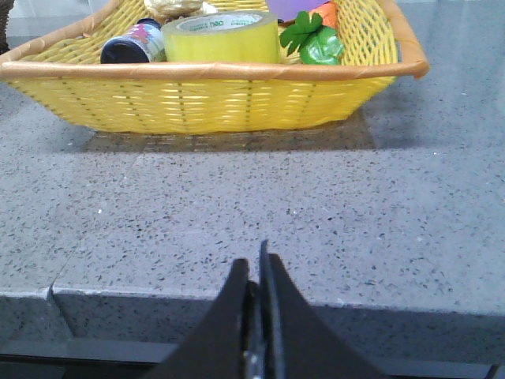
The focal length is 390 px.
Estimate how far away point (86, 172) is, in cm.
27.2
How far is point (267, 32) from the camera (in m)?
0.346
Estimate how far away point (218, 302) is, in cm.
8.7
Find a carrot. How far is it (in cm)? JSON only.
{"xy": [330, 15], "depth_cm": 42.7}
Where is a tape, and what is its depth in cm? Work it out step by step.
Position in the image: (235, 35)
Opposite edges: (163, 36), (278, 36)
Apparent span = 278 - 163 = 115 px
Physical span: about 10.4 cm
Depth = focal length * physical span / apparent span = 390 * 10.4 / 115 = 35.3 cm
